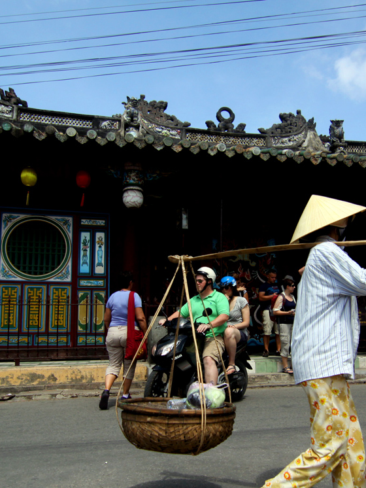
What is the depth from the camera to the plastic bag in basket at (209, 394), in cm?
270.5
